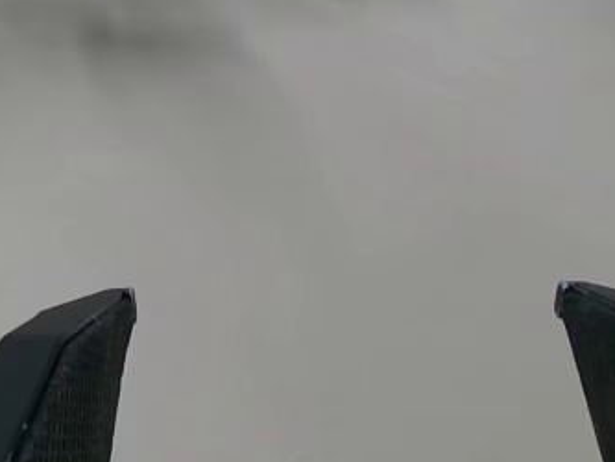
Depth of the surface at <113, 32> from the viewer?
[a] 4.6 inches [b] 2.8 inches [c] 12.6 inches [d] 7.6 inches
c
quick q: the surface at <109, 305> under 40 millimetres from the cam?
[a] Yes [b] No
b
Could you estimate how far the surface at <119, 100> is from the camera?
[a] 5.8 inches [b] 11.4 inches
b
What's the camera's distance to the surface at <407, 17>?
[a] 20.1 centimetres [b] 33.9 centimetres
b
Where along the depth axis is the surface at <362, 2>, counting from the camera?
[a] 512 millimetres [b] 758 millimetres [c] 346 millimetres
c
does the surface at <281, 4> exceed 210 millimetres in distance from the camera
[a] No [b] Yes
b
